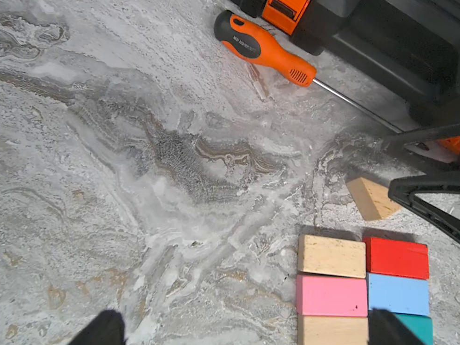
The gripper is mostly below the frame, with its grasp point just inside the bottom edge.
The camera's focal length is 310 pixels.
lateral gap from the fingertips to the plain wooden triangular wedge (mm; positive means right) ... 115
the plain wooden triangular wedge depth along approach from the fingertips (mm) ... 179
